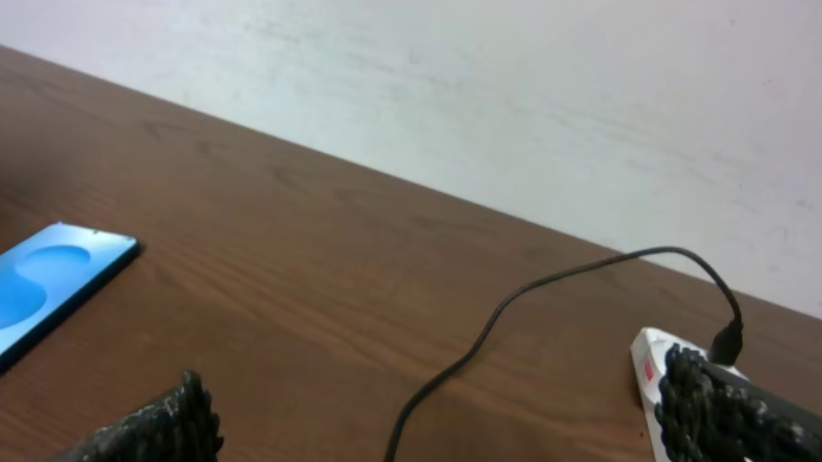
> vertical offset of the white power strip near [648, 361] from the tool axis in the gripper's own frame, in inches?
It's 6.1 in down in the gripper's frame.
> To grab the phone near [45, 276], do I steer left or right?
Easy: left.
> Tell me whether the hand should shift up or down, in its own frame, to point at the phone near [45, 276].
It's down in the gripper's frame.
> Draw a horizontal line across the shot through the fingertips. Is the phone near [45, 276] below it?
No.
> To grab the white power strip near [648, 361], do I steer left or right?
Easy: right.
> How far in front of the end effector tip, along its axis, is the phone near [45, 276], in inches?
About 8.1 in, forward only.
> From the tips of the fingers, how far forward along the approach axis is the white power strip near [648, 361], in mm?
It's 208 mm.
